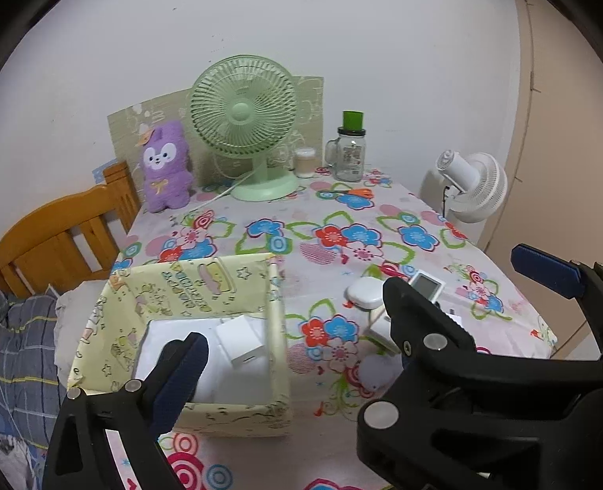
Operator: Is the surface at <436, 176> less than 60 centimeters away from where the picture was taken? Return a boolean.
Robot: False
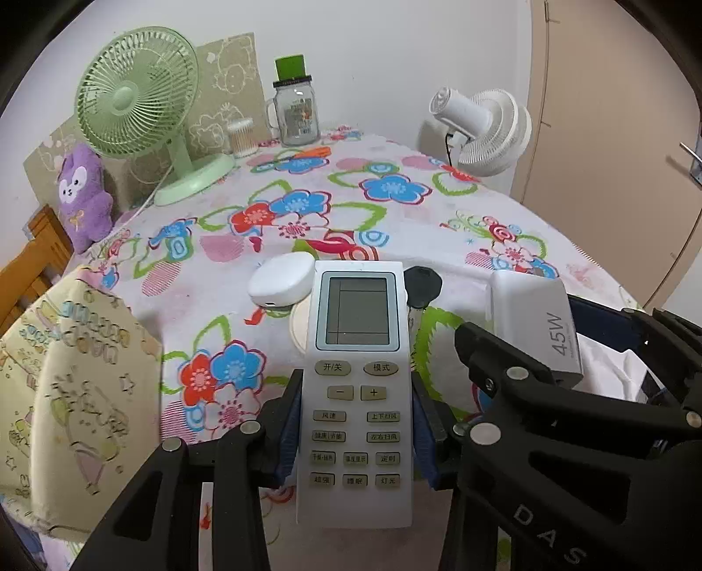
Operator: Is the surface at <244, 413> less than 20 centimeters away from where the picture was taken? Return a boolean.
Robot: True
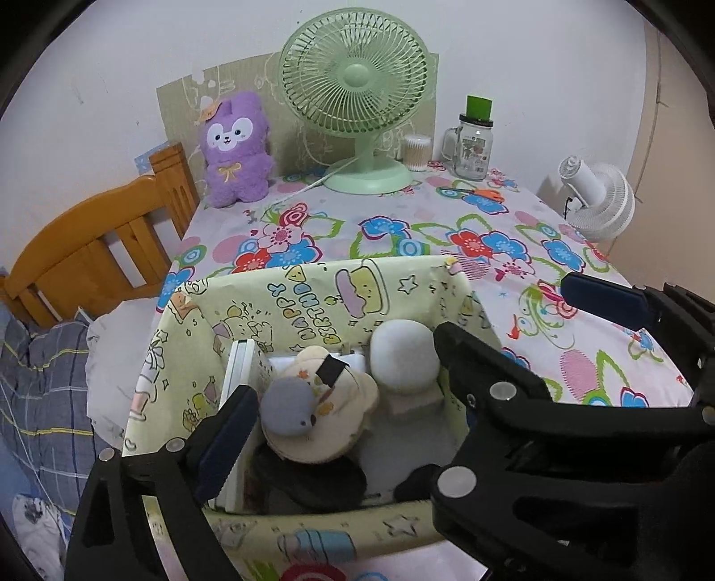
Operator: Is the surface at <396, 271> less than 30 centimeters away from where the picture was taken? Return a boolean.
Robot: True
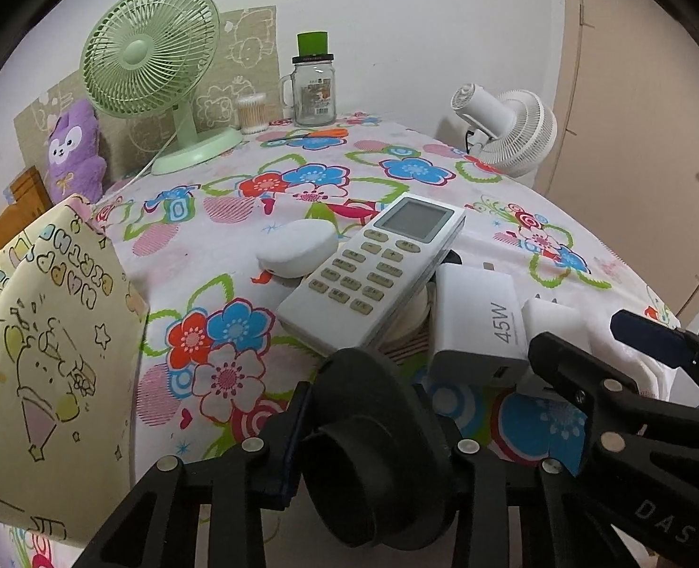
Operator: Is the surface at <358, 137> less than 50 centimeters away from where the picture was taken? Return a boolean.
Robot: True
